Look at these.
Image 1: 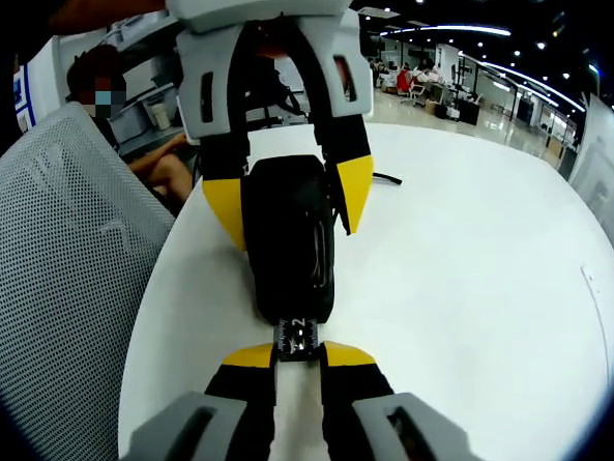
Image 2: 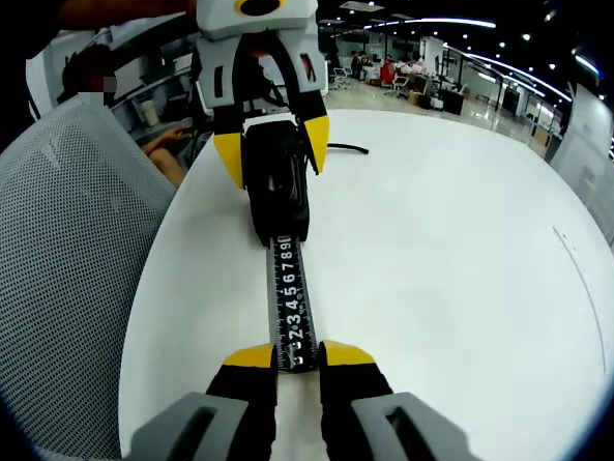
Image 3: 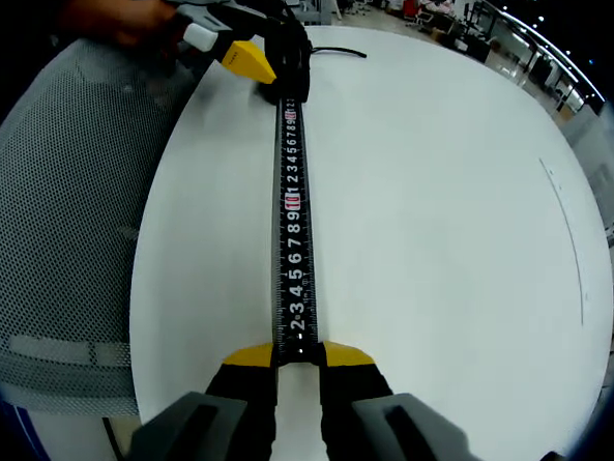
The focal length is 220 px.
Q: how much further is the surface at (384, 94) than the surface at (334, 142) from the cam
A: Around 0.04 metres deeper.
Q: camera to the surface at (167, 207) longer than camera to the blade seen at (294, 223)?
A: Yes
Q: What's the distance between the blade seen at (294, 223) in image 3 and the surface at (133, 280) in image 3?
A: Estimated: 0.15 metres.
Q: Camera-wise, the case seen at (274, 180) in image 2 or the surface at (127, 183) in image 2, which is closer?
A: The closer one is the case seen at (274, 180) in image 2.
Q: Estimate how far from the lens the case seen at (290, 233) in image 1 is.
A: That's 0.10 metres.
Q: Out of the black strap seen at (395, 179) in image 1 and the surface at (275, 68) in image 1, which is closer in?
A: the black strap seen at (395, 179) in image 1
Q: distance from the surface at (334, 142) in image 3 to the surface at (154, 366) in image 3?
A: They're about 0.24 metres apart.
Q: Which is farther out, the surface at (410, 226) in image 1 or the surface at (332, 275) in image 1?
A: Looks like the surface at (410, 226) in image 1.
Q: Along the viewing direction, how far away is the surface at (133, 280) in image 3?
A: The camera is 0.14 metres from the surface at (133, 280) in image 3.
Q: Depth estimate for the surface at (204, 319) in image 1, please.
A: Somewhere near 0.14 metres.
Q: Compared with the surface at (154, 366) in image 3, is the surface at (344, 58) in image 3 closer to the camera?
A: No
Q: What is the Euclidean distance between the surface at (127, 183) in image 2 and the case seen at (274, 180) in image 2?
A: roughly 0.20 metres
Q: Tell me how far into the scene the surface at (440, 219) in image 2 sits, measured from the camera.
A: Maybe 0.20 metres.
